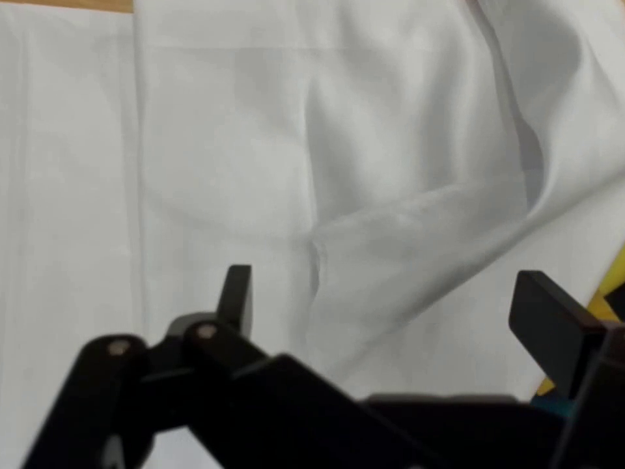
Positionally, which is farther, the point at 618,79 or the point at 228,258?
the point at 228,258

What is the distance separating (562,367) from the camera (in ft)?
0.440

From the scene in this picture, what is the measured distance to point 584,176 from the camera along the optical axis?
0.195 meters

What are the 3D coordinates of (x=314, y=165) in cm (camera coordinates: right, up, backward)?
(0.1, 3.9, -27.3)

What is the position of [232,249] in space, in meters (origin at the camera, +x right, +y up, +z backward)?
(-0.047, -0.009, -0.279)

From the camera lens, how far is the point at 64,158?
27.3 cm

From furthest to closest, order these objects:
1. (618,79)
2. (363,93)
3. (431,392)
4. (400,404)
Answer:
(363,93) → (431,392) → (618,79) → (400,404)

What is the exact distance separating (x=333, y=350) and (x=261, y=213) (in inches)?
3.69

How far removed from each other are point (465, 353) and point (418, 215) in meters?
0.066

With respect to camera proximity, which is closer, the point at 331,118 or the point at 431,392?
the point at 431,392

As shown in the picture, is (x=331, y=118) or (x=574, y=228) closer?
(x=574, y=228)

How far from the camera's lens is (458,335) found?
0.716ft

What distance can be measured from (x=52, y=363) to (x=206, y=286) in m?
0.107

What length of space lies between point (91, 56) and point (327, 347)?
207mm

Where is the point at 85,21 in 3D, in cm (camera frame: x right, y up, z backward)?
(-12.7, 12.0, -26.5)

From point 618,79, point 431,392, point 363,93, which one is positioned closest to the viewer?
point 618,79

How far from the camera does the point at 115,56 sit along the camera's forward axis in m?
0.267

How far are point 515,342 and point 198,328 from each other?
155 millimetres

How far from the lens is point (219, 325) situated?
11.5 centimetres

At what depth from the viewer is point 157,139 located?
271mm

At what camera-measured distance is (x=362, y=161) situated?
26.7 cm

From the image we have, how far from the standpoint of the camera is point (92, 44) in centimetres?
26.6
